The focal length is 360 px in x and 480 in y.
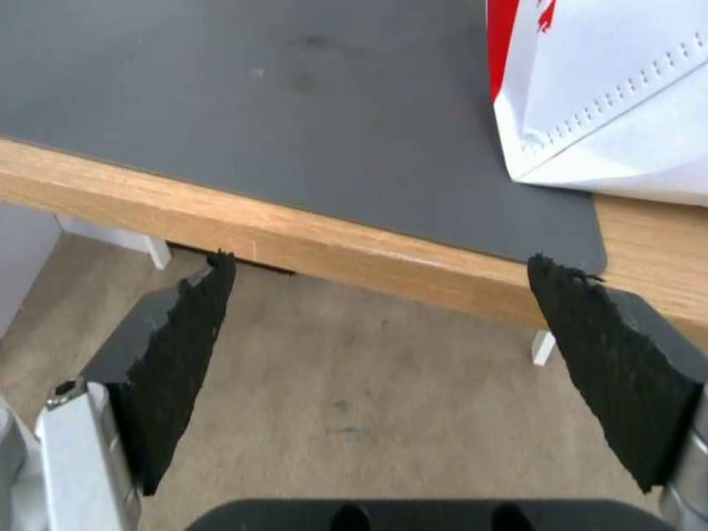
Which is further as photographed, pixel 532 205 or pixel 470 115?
pixel 470 115

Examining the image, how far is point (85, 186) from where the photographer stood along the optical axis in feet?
0.766

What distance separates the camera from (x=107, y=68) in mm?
319

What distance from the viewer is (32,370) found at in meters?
1.012

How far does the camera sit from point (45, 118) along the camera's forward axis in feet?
0.885

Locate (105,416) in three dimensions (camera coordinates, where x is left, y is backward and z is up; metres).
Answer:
(0.048, -0.069, -0.021)

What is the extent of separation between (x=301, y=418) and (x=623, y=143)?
878 mm

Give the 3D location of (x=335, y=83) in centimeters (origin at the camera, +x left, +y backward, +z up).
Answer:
(1.9, -31.2, 12.0)

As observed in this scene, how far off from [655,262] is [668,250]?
0.044ft

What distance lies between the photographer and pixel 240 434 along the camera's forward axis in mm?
925

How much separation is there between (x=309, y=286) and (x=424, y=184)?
0.984 m

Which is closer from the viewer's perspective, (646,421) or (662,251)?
(646,421)

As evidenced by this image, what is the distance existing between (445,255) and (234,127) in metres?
0.173

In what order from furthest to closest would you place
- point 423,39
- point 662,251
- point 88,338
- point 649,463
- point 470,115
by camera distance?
point 88,338 → point 423,39 → point 470,115 → point 662,251 → point 649,463

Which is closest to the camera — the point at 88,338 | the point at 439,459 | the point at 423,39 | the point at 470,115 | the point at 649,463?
the point at 649,463

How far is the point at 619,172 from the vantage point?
204 mm

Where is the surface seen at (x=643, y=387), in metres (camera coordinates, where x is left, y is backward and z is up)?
(-0.066, -0.084, -0.020)

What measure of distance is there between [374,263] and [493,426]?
87.0cm

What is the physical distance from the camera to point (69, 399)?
0.224 feet

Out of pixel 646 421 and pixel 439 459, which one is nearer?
pixel 646 421

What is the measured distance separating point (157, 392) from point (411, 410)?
94.1cm

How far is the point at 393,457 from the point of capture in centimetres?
89.4

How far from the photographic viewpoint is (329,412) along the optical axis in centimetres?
96.1
